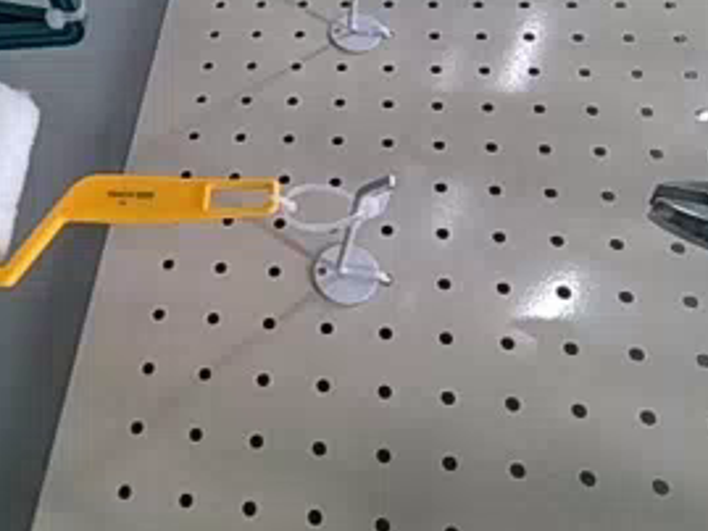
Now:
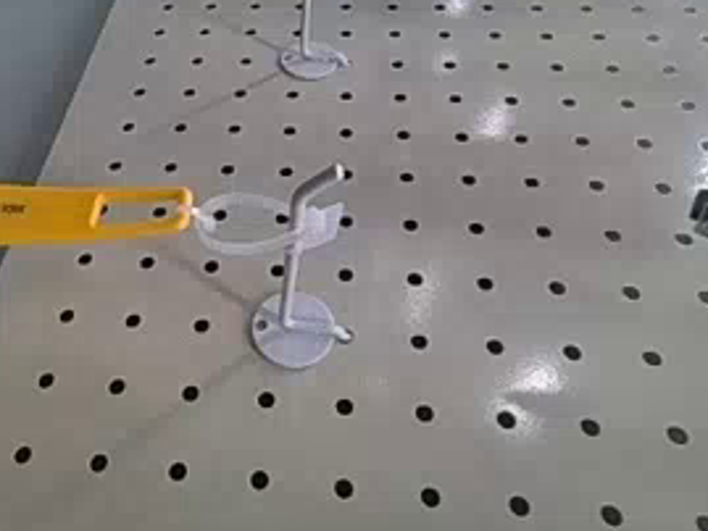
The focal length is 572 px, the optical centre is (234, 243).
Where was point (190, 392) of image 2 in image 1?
[269, 323]
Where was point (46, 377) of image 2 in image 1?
[158, 311]
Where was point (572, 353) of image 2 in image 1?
[564, 293]
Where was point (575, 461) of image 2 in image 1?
[557, 372]
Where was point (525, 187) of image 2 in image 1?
[538, 154]
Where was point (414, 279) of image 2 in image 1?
[442, 234]
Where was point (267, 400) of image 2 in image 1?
[327, 329]
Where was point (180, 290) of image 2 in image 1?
[255, 243]
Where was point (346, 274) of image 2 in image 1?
[387, 230]
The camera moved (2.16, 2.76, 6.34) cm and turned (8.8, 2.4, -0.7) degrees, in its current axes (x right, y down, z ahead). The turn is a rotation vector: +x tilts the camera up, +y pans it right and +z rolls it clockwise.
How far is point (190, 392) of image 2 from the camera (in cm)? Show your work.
Same point in image 1: (269, 323)
Lens distortion: small
Corrected for the turn = (269, 323) rotated by (-8.8, -2.4, 0.7) degrees = (244, 415)
Disparity in x = 244 − 190 = 54 px
Pixels from centre = 244 − 234 = 10 px
Depth = (focal length × move right − pixels from centre × move ahead) / disparity = (572 × 2.16 − 10 × 6.34) / 54 = (1235.52 − 63.4) / 54 = 1172.12 / 54 = 21.7 cm
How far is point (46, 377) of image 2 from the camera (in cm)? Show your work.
Same point in image 1: (158, 311)
Lens distortion: small
Corrected for the turn = (158, 311) rotated by (-8.8, -2.4, 0.7) degrees = (129, 402)
Disparity in x = 129 − 46 = 83 px
Pixels from centre = 129 − 234 = -105 px
Depth = (focal length × move right − pixels from centre × move ahead) / disparity = (572 × 2.16 − (-105) × 6.34) / 83 = (1235.52 − (-665.7)) / 83 = 1901.22 / 83 = 22.9 cm
